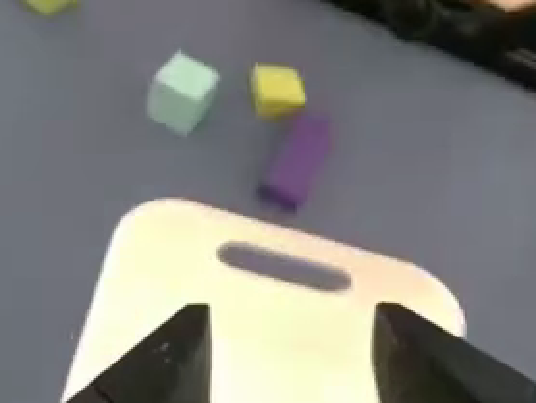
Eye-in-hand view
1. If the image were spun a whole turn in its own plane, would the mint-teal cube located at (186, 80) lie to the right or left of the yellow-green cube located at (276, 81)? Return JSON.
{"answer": "left"}
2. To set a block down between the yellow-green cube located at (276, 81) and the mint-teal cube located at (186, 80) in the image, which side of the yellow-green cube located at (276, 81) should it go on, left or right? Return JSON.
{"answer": "left"}
